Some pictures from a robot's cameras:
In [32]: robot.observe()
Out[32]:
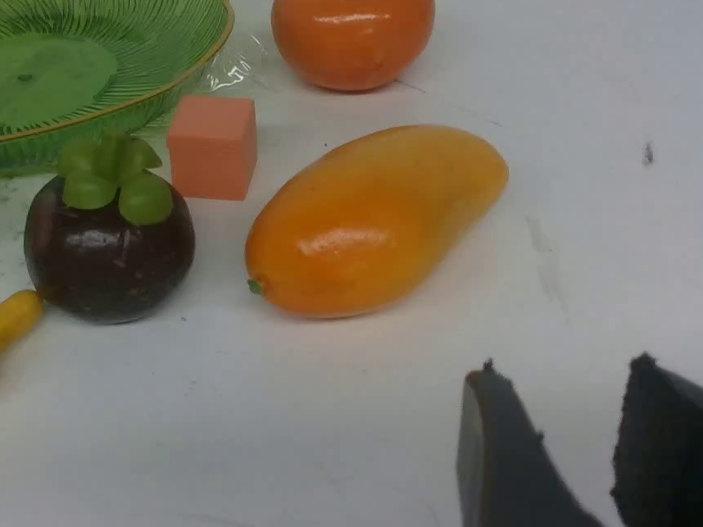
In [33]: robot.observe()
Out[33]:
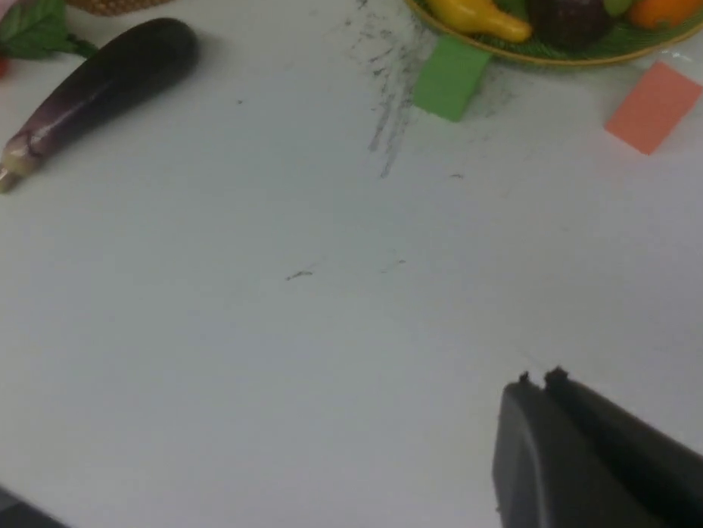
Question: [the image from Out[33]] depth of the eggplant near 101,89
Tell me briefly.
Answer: The eggplant near 101,89 sits about 469 millimetres away.

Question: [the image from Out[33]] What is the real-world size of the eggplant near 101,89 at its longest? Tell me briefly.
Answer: Roughly 160 millimetres.

